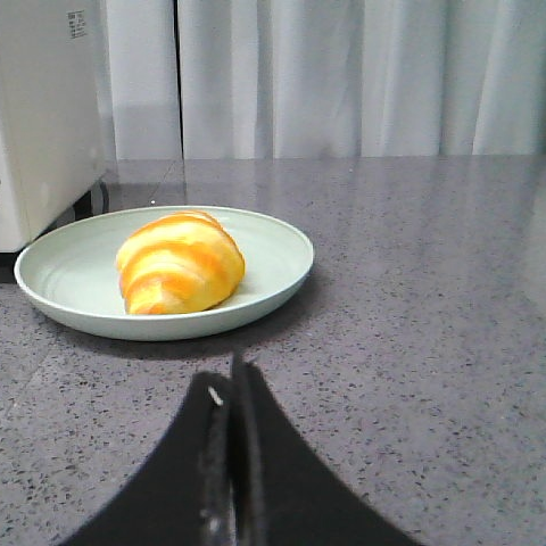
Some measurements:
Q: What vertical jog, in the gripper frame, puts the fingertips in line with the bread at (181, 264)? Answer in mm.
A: 47 mm down
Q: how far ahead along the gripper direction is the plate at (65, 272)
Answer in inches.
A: 10.6 in
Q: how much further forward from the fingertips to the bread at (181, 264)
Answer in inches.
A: 8.2 in
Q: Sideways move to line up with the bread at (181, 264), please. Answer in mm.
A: 26 mm left
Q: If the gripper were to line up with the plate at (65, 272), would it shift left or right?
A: left
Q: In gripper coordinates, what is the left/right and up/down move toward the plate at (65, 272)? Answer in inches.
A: 4.4 in left; 3.0 in down
